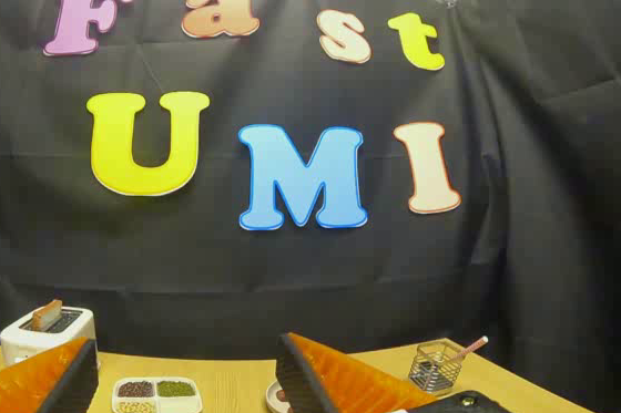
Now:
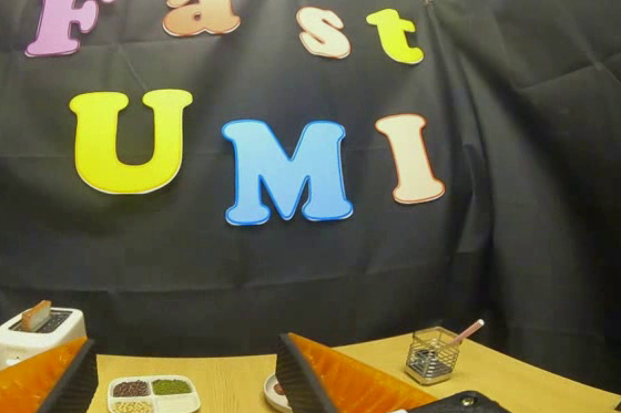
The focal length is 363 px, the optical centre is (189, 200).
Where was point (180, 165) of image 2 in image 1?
[195, 168]
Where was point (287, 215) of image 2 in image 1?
[301, 221]
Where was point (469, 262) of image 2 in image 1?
[481, 275]
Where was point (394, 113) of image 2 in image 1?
[413, 121]
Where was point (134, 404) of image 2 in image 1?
[138, 405]
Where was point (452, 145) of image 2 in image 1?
[471, 155]
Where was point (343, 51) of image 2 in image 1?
[363, 56]
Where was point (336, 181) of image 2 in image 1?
[351, 188]
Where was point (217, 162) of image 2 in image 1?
[233, 166]
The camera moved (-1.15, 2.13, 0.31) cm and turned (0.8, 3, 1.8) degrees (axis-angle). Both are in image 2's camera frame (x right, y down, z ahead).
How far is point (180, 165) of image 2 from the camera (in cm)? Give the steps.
Same point in image 1: (195, 168)
Lens distortion: small
With the camera's turn undone = (195, 168) rotated by (-0.8, -3, -1.8) degrees = (175, 173)
Disparity in y = 173 - 165 = 8 px, too small to triangulate
Depth ≈ 86.2 cm
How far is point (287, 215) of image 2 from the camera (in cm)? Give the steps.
Same point in image 1: (301, 221)
Lens distortion: small
With the camera's turn undone = (301, 221) rotated by (-0.8, -3, -1.8) degrees = (281, 223)
Disparity in y = 223 - 215 = 8 px, too small to triangulate
Depth ≈ 86.4 cm
